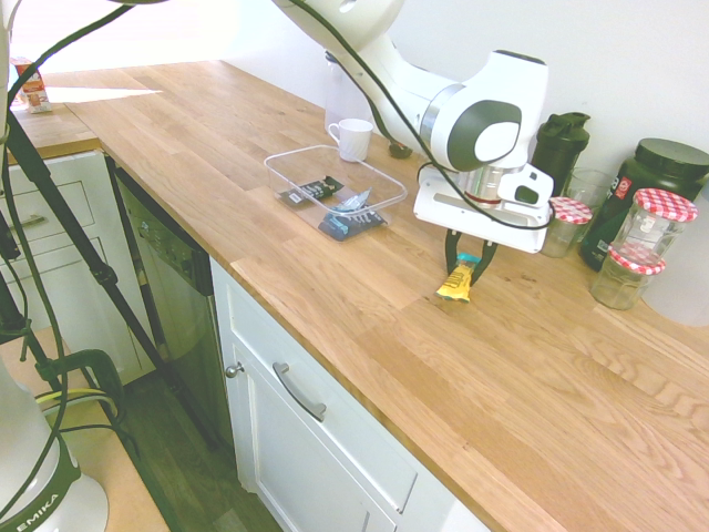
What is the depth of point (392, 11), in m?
0.343
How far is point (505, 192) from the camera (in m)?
0.577
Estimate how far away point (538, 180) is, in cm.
58.4
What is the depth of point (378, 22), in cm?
34.2
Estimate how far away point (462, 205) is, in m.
0.642
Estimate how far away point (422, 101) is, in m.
0.506
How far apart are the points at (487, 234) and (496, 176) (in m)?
0.102
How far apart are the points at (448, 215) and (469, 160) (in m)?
0.172
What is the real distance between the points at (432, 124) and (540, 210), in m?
0.201
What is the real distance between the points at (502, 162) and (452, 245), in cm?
17.0
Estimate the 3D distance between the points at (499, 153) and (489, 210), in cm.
13.1
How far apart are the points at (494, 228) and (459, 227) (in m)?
0.053
